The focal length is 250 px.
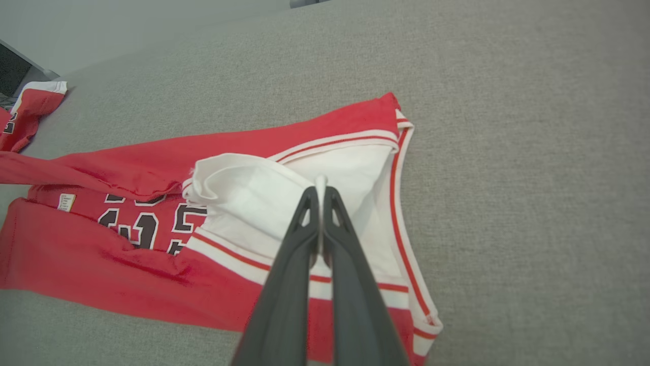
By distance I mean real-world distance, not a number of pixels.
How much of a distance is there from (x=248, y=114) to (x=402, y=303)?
208 mm

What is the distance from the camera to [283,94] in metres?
0.24

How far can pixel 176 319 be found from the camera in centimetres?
17.9

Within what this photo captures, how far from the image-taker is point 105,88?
1.182 feet

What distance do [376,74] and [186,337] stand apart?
10.41 inches

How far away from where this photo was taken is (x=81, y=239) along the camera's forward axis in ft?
0.71

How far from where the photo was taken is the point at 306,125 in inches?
8.17

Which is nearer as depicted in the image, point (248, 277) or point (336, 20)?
point (248, 277)

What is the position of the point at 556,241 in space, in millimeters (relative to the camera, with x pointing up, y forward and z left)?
(-37, 144, -141)

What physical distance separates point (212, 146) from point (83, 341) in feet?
0.67

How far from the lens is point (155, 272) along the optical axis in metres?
0.19

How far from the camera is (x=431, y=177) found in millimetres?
176

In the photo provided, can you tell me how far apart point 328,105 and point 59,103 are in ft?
1.57

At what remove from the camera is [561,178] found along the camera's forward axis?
0.16 metres

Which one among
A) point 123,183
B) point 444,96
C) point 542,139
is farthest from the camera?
point 123,183

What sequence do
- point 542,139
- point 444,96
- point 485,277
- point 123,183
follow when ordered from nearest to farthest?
point 485,277
point 542,139
point 444,96
point 123,183

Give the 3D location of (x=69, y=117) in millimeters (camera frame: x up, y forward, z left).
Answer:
(92, 350, 374)

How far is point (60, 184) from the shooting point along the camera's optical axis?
26.9cm

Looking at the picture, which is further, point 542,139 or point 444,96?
point 444,96

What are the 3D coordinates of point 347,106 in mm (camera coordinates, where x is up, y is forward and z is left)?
(60, 204, -20)

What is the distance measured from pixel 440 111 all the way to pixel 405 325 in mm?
155

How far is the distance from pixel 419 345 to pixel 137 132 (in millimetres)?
336
